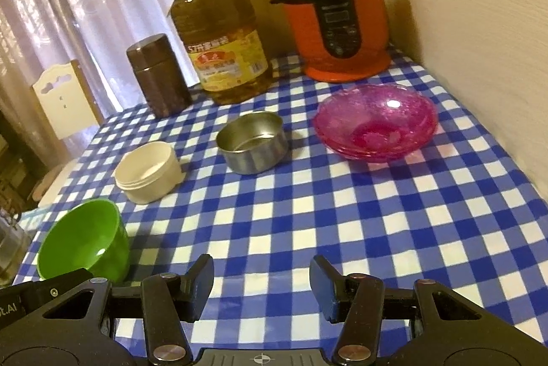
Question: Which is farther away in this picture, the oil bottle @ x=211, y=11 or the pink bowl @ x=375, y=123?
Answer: the oil bottle

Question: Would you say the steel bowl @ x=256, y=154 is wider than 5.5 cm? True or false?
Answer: true

